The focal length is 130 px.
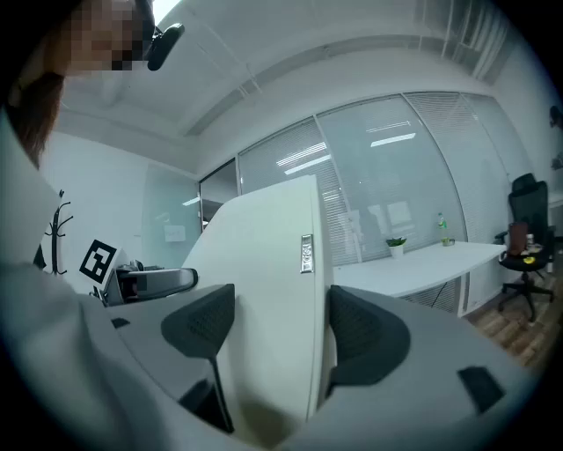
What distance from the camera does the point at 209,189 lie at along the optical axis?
193.1 cm

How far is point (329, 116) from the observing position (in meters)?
1.13

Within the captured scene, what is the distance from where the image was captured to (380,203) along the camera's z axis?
3.014ft

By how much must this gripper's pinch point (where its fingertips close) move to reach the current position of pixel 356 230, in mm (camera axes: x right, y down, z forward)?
(603, 7, 884)

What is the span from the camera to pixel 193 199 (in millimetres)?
1840

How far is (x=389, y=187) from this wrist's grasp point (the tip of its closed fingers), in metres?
1.22

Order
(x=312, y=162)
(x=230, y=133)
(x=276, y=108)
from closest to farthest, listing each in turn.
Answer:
(x=312, y=162) → (x=276, y=108) → (x=230, y=133)

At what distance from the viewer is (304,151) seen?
1.25 meters

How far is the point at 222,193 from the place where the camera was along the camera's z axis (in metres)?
1.80

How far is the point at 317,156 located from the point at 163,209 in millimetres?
1953

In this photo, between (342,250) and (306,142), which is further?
(306,142)

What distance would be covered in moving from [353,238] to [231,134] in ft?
6.92

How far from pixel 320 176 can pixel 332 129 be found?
518mm

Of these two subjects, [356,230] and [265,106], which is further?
[265,106]

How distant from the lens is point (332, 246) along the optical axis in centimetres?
108.6

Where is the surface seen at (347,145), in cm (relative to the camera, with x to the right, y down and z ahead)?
(59.8, -71.0, 105.0)

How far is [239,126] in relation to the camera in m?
1.66

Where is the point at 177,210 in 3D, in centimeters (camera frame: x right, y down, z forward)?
(-147.4, -17.9, 155.9)

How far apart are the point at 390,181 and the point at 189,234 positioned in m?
2.40

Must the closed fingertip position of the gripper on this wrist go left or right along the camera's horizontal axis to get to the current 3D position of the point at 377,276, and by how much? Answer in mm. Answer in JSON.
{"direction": "right", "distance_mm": 543}

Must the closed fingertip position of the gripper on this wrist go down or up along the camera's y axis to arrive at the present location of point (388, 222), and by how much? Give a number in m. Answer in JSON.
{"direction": "up", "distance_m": 0.057}

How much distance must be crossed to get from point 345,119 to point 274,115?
2.833ft

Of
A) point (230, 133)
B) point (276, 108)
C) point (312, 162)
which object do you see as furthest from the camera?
point (230, 133)

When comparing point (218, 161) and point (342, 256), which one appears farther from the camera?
point (218, 161)

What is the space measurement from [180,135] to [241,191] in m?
1.92

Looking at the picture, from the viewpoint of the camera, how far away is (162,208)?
53.61 inches

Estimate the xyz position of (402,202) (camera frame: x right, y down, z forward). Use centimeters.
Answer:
(94.9, -16.5, 83.7)
